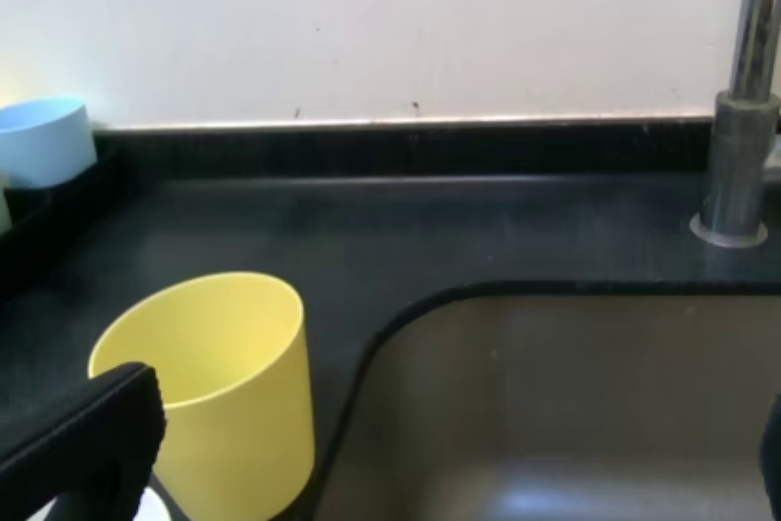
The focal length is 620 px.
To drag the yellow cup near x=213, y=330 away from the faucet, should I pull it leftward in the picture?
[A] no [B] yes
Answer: B
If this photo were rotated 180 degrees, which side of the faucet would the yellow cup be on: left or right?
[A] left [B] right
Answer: B
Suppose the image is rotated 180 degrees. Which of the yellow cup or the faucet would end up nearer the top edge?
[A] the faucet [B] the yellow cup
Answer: B
